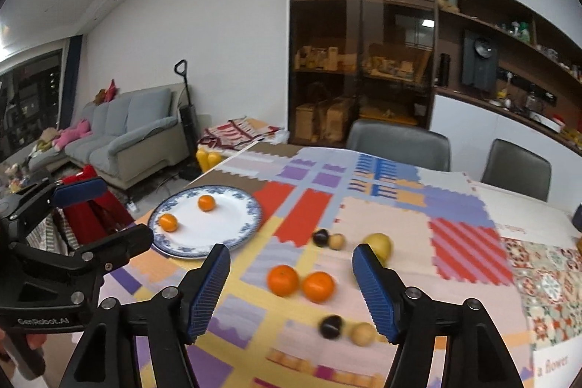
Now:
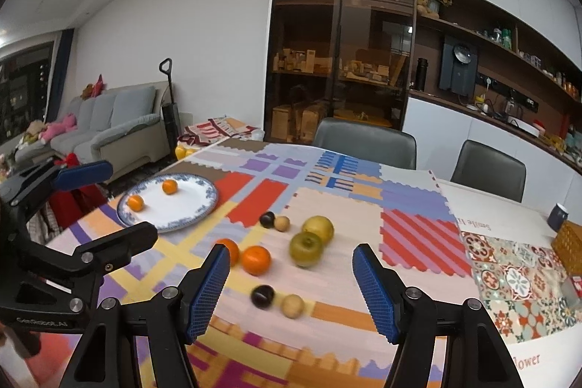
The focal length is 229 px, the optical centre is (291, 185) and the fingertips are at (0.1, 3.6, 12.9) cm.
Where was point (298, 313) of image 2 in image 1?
[369, 341]
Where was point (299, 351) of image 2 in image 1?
[372, 379]
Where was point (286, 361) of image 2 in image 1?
out of view
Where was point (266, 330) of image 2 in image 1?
[338, 361]
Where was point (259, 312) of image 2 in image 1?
[328, 344]
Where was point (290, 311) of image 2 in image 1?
[361, 340]
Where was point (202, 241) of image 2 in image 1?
[252, 266]
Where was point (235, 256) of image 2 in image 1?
[293, 283]
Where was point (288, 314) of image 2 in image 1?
[359, 342]
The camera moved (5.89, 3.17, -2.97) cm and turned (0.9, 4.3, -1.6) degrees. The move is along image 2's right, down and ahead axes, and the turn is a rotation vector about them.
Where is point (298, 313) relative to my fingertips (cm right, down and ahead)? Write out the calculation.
Match in image 1: (369, 341)
Lens distortion: too large to triangulate
Depth by eye ≈ 23.3 cm
Right of the camera ≈ 0.8 cm
Down from the camera ≈ 14.7 cm
From the fingertips = (right, down, depth) − fingertips = (0.8, 14.7, 23.3) − (0.1, 3.6, 12.9) = (0.7, 11.1, 10.4) cm
Between the fingers? no
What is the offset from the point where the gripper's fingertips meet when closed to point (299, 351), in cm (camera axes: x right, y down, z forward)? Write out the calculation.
Match in image 1: (372, 379)
Lens distortion: too large to triangulate
Depth by eye ≈ 20.0 cm
Right of the camera ≈ 0.9 cm
Down from the camera ≈ 17.9 cm
From the fingertips = (right, down, depth) − fingertips = (0.9, 17.9, 20.0) − (0.1, 3.6, 12.9) = (0.8, 14.3, 7.1) cm
Between the fingers? no
